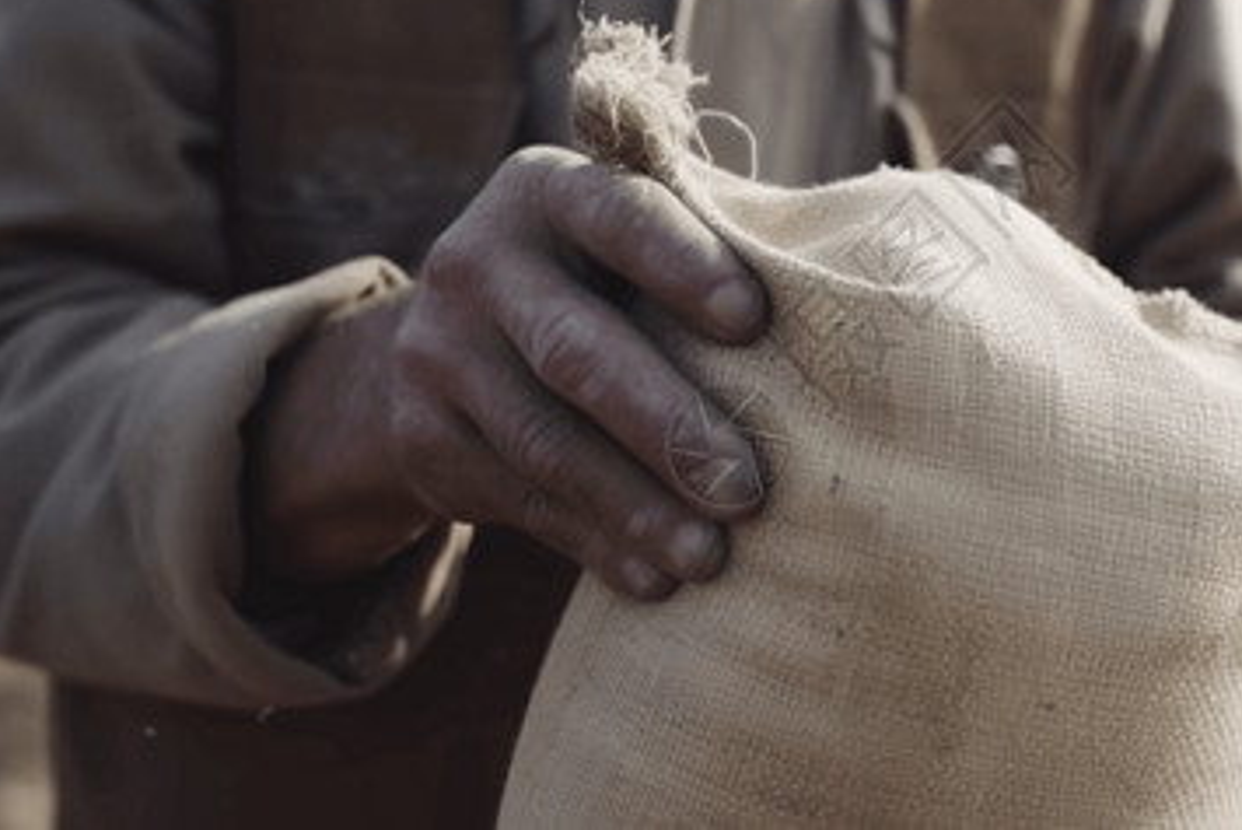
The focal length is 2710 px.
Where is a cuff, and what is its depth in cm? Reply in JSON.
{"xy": [215, 530], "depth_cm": 84.0}
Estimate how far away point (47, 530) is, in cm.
87.4
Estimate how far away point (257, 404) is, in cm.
85.7
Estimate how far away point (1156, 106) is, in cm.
103.5
